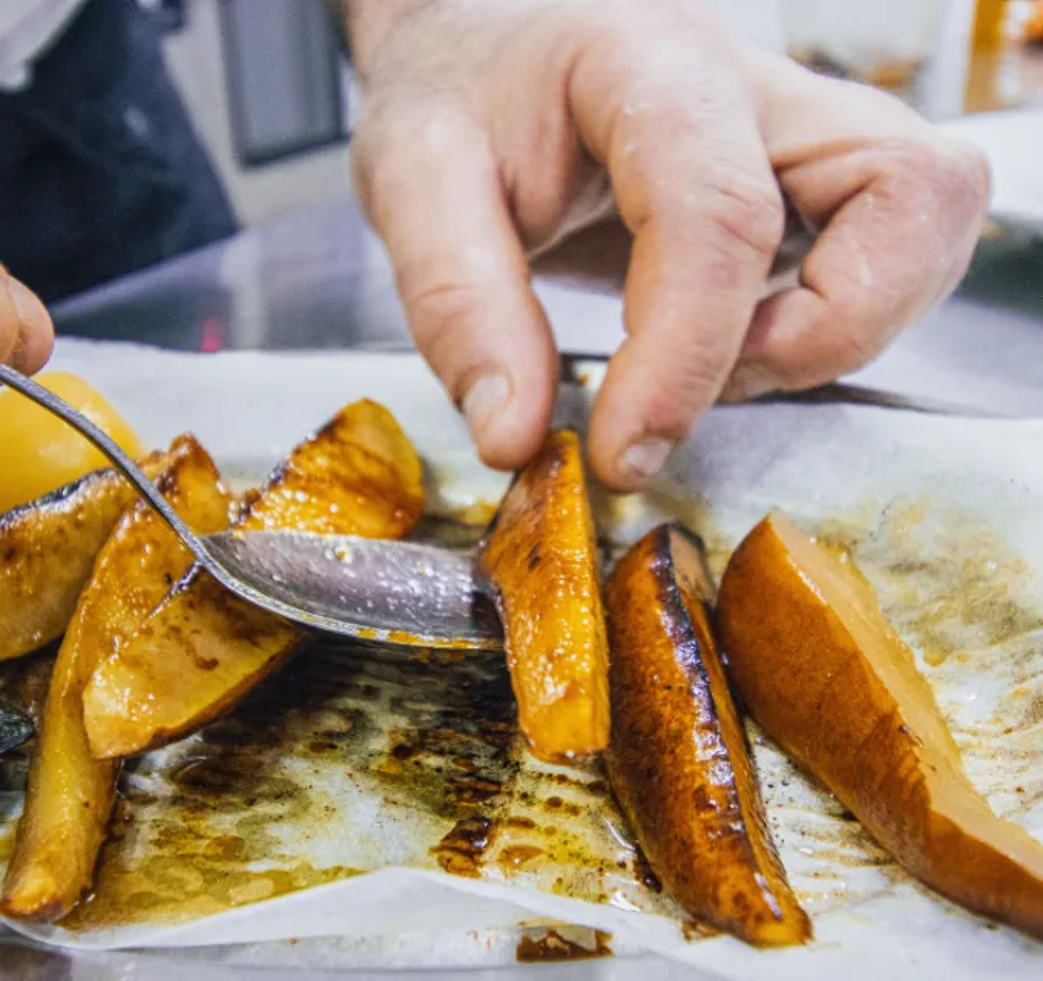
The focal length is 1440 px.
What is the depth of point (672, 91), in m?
0.337
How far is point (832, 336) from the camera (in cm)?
34.6
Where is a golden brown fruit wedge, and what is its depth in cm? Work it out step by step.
Pixel: (689, 748)
Edge pixels: (634, 546), (741, 938)
Apparent span = √((741 − 634)² + (938 − 546)²) = 406 px
Actual span ≈ 7.5 cm
Distance from the camera = focal length × actual span / apparent span = 1440 × 7.5 / 406 = 26.6 cm
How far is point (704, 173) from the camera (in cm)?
32.4
